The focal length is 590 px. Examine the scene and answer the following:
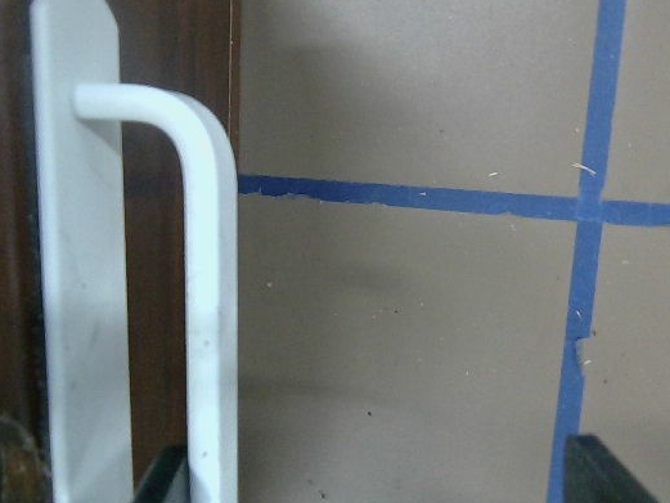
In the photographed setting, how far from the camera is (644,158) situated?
0.237 m

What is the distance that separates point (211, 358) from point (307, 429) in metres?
0.186

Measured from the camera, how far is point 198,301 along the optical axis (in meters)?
0.125

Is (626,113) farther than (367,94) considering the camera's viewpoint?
No

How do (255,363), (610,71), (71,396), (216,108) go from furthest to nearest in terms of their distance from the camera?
(255,363), (216,108), (610,71), (71,396)

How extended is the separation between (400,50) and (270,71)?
0.202 feet

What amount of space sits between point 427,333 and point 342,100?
11.3 centimetres

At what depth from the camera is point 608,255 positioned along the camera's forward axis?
9.72 inches

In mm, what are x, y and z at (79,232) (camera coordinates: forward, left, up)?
(138, 59, 4)

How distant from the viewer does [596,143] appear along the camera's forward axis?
0.241 metres

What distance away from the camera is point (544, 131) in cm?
24.6

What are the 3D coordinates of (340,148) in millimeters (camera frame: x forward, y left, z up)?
(272, -2, 47)

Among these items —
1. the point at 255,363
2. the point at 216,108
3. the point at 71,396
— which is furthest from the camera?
the point at 255,363

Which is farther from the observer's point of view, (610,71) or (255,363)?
(255,363)

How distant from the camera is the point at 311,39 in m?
0.268

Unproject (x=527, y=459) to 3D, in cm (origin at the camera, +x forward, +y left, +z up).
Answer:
(27.1, -8.7, -9.4)

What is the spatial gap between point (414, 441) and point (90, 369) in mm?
181

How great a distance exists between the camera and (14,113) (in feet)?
0.412

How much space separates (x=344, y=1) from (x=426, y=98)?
5.7cm

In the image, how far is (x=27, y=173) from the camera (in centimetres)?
13.0

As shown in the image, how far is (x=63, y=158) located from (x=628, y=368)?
0.757 ft

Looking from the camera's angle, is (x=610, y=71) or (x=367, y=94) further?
(x=367, y=94)

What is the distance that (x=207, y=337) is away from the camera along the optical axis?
0.126 meters
